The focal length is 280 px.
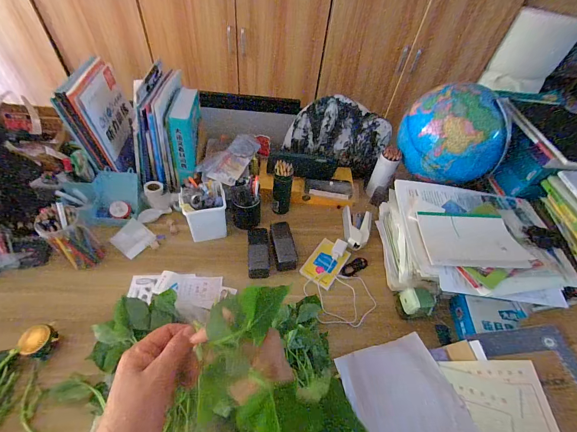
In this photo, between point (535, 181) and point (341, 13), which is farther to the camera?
point (341, 13)

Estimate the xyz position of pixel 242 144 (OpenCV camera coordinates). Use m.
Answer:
(-0.149, -0.236, 0.922)

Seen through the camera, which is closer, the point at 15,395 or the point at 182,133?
the point at 15,395

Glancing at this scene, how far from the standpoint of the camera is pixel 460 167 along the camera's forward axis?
0.779m

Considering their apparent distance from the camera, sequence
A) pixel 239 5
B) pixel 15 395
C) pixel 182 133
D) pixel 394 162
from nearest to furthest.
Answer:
1. pixel 15 395
2. pixel 182 133
3. pixel 394 162
4. pixel 239 5

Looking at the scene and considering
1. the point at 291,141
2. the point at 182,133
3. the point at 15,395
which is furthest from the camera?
the point at 291,141

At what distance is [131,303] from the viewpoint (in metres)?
0.558

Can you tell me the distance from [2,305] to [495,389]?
1.034 meters

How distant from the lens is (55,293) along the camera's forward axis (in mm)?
648

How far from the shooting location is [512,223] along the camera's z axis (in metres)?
0.707

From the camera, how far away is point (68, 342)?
0.576 meters

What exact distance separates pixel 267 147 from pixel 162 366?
76.7 cm

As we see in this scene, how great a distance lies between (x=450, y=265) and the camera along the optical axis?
24.45 inches

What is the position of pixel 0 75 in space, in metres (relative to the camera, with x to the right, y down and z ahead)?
(-1.370, -0.670, 1.339)

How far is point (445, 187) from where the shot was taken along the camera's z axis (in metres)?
0.777

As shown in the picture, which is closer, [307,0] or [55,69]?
[307,0]

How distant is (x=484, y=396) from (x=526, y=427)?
0.223 ft

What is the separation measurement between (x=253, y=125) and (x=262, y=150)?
0.121 m

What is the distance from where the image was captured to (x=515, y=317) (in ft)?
2.154

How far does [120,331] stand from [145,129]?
47.2 cm

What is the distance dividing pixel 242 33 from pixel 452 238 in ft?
3.685

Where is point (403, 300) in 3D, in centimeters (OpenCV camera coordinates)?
(27.6, 20.2, 67.6)

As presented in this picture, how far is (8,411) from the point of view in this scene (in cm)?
50.5
